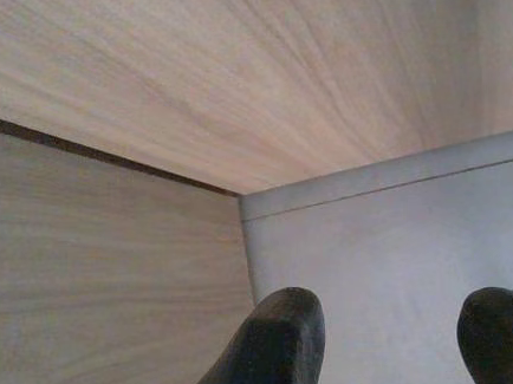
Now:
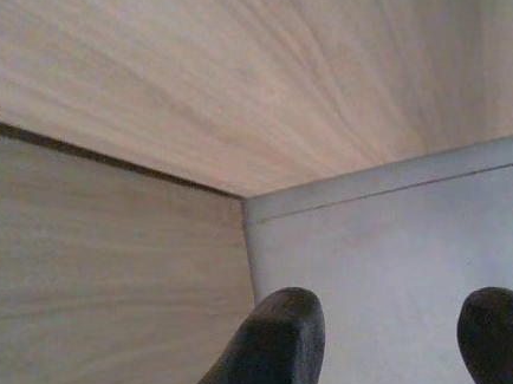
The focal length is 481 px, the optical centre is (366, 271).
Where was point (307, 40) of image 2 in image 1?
[304, 35]
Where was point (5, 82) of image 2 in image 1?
[0, 77]
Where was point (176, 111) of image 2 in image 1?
[173, 107]
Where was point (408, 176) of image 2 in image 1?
[406, 173]
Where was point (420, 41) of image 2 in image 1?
[417, 36]
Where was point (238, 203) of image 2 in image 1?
[235, 200]
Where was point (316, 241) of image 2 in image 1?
[314, 239]
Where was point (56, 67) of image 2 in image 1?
[51, 62]
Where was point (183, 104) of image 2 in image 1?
[180, 100]
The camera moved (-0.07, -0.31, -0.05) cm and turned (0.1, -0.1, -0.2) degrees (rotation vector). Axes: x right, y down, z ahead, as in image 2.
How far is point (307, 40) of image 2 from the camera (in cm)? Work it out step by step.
Match in image 1: (304, 35)
Lens distortion: small
With the camera's turn undone = (304, 35) rotated by (-0.1, 0.1, 0.2) degrees = (306, 36)
Parallax in y = 36 − 40 = -4 px, too small to triangulate
Depth ≈ 30.4 cm
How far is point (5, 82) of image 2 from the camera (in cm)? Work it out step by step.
Match in image 1: (0, 77)
Lens distortion: small
With the camera's turn undone = (0, 77) rotated by (-0.1, 0.1, 0.2) degrees = (2, 77)
Parallax in y = 77 − 82 = -5 px, too small to triangulate
Depth ≈ 28.9 cm
